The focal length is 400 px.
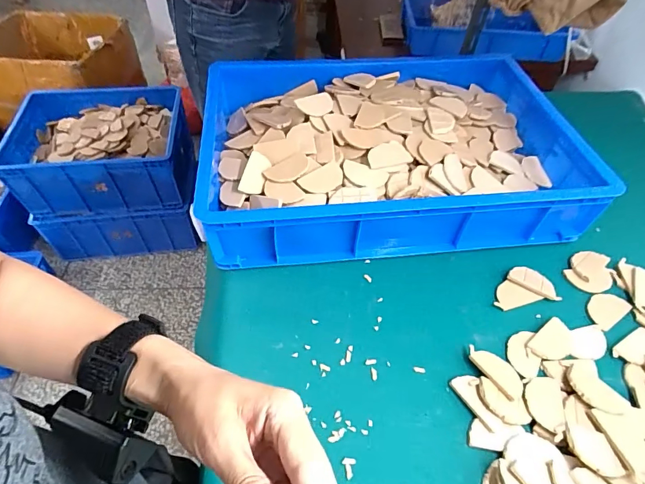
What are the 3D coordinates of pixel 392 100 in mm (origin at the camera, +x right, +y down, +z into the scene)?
(124, -252, 712)

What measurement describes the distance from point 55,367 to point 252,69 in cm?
65.6

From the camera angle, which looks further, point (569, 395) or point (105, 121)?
point (105, 121)

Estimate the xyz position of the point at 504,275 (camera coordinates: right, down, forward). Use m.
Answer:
(0.275, 0.050, 0.604)

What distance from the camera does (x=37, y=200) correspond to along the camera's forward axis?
1.308 metres

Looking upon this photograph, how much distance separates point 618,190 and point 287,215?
1.515ft

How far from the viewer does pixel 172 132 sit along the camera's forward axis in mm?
1403

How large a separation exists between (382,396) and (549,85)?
1.104m

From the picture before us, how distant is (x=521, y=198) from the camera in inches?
21.72

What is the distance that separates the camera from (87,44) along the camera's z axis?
1913mm

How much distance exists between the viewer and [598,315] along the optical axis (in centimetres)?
57.0

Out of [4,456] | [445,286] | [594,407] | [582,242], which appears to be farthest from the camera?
[582,242]

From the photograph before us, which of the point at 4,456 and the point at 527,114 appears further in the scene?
the point at 527,114

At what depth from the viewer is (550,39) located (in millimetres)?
1037

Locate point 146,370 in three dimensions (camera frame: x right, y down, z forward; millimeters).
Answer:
(-112, 82, 255)

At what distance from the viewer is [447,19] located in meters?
1.184

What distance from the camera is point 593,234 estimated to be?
0.679 meters

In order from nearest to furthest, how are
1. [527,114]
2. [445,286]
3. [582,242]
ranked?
[445,286], [582,242], [527,114]

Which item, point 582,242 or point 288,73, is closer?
point 582,242

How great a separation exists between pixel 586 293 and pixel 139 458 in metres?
0.615

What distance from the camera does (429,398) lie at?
1.624 ft

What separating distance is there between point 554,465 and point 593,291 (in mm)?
282

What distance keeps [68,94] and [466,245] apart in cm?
153.4
